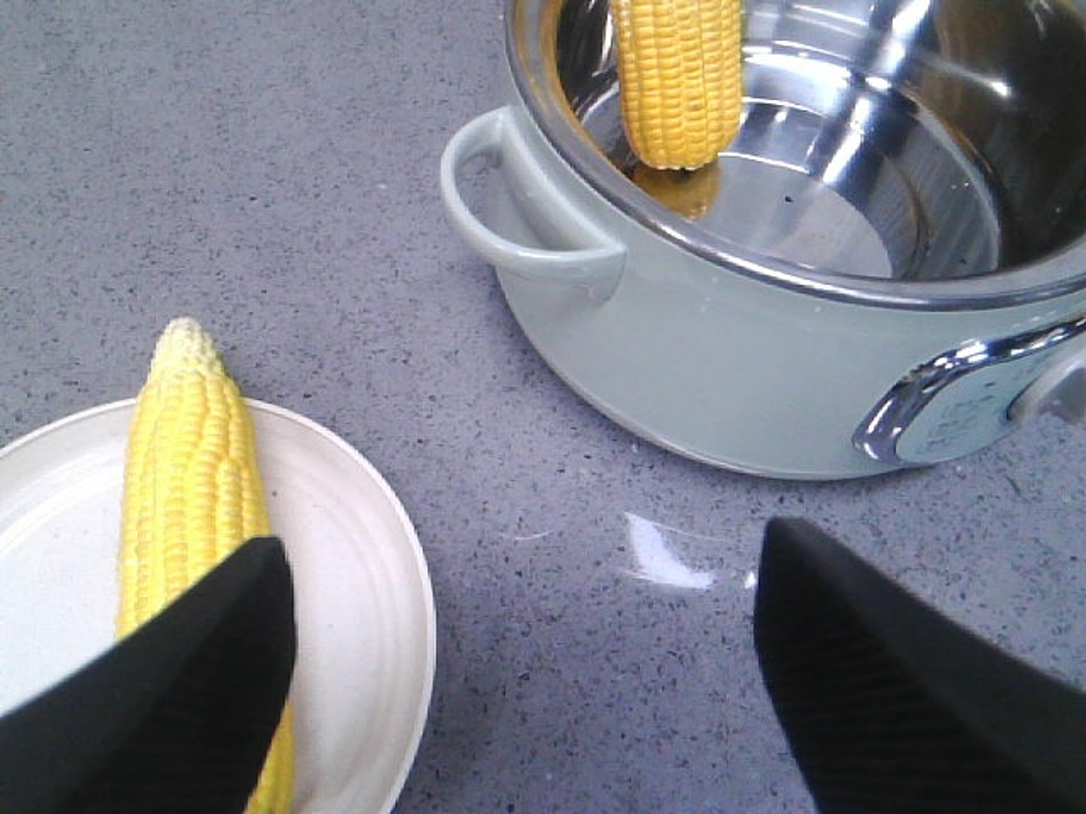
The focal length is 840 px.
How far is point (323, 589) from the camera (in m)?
0.309
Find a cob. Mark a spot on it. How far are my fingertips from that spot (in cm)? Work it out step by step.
Where the fingertips would meet: at (526, 582), depth ≈ 12.0 cm
Cob: at (681, 46), depth ≈ 32.0 cm
Ahead = object depth − fingertip depth = 32.0 − 12.0 = 20.0 cm
Right of the fingertips ≈ 5.9 cm
Down from the fingertips ≈ -15.4 cm
Total distance = √(ahead² + right² + down²) = √(20.0² + 5.9² + (-15.4)²) = 25.9 cm
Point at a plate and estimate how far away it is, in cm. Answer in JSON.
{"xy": [363, 594], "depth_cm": 30.7}
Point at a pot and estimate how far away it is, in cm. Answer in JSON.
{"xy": [845, 301], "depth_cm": 23.6}
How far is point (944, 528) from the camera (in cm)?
34.3
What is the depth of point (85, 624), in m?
0.302
